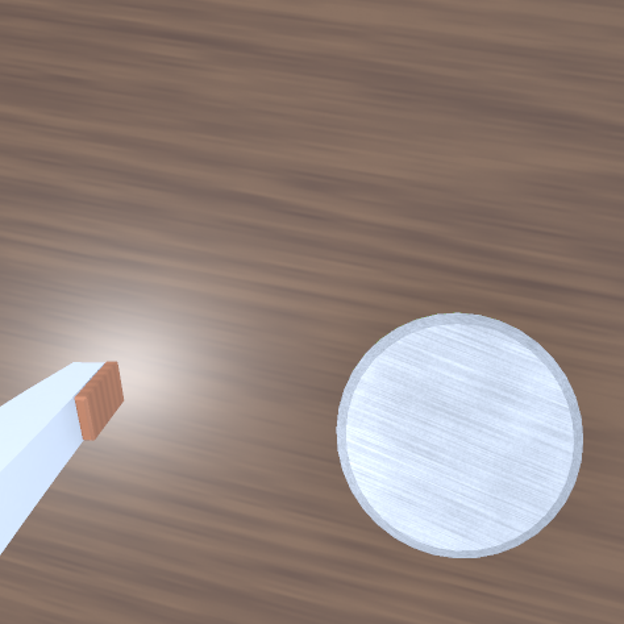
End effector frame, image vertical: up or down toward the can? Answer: down
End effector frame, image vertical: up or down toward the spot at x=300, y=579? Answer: down
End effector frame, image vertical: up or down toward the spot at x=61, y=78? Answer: up
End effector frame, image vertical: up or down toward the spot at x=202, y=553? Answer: down
